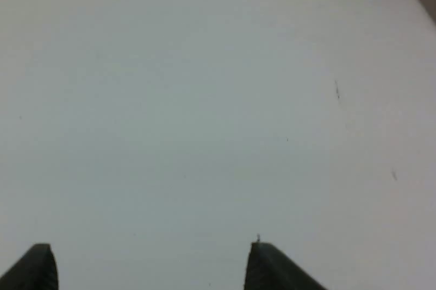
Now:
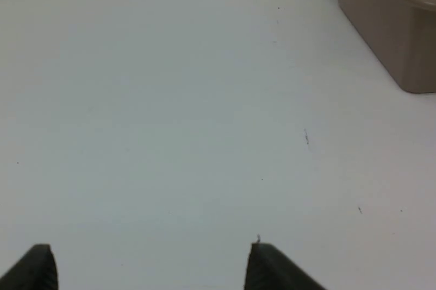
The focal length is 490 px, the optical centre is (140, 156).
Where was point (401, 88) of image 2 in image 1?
out of view
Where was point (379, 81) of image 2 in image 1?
[419, 25]
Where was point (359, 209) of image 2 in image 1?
[390, 168]
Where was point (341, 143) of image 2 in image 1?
[374, 93]
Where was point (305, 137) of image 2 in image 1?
[335, 85]
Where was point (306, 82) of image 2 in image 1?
[339, 24]
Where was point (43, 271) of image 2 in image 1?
on the gripper
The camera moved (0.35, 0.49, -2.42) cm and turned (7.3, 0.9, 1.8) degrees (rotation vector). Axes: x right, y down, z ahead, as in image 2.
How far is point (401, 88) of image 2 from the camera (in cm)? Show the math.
In image 1: out of view, so can't triangulate
Estimated depth: about 38.5 cm
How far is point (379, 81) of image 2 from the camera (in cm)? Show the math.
In image 1: (419, 25)
Lens distortion: small
Corrected for the turn = (419, 25) rotated by (-7.3, -0.9, -1.8) degrees = (399, 83)
Disparity in x = 399 - 379 = 20 px
Pixels from centre = 399 - 140 = 259 px
Depth = (focal length * move right - pixels from centre * move ahead) / disparity = (490 * 0.35 - 259 * (-2.42)) / 20 = (171.5 - (-626.78)) / 20 = 798.28 / 20 = 39.9 cm
